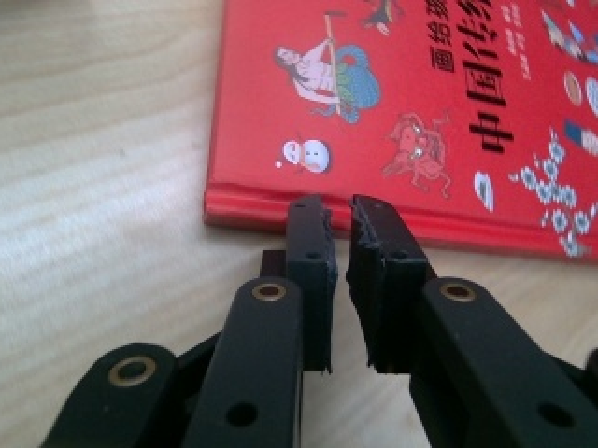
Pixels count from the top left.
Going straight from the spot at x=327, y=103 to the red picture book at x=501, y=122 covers 6.3 centimeters.
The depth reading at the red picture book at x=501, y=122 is 13.2 centimeters.
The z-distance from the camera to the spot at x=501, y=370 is 5.3 centimeters.
